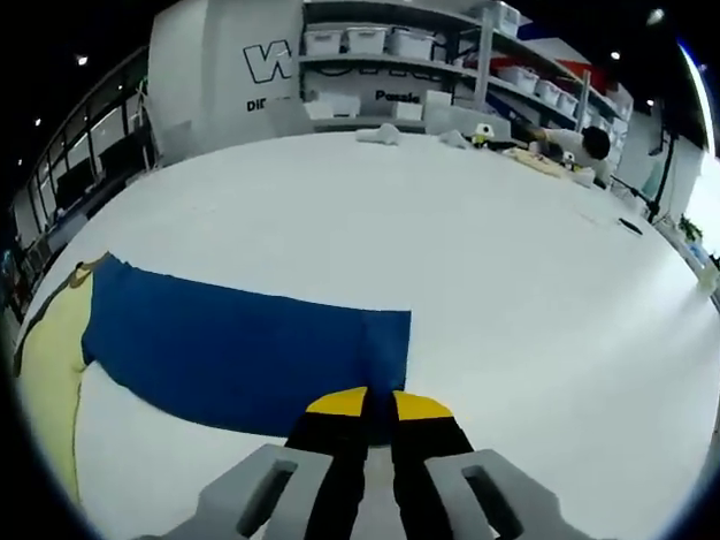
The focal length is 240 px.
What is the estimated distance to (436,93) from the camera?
1.57 metres

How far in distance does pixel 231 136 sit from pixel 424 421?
2.73 m

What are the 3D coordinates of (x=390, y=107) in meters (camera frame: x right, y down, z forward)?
(0.280, -1.650, 2.052)

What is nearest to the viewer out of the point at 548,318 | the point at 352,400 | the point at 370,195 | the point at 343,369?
the point at 352,400

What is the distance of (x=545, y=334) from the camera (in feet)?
0.46

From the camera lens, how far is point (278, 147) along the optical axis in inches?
23.85

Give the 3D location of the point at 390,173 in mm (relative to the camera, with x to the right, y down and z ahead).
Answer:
(51, -167, 393)

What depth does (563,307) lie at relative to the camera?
0.520 ft

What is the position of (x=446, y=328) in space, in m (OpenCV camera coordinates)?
(0.058, 0.039, 0.152)

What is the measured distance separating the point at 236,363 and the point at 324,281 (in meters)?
0.09

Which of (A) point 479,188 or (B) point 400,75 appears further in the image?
(B) point 400,75

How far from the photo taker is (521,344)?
0.448 ft

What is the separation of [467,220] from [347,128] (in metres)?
2.13

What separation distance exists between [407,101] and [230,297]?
261.3 cm

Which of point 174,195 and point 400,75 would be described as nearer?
point 174,195

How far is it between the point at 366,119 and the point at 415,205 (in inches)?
68.48

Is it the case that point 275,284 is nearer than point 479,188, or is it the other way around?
point 275,284

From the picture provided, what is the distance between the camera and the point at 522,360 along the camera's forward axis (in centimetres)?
12.7

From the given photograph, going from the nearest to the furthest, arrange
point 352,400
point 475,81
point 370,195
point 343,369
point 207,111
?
point 352,400 < point 343,369 < point 370,195 < point 207,111 < point 475,81

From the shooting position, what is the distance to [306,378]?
0.12m

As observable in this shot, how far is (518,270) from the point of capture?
0.650 ft

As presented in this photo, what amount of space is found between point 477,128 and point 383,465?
94.8cm

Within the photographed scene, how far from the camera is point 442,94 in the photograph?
1.58 metres
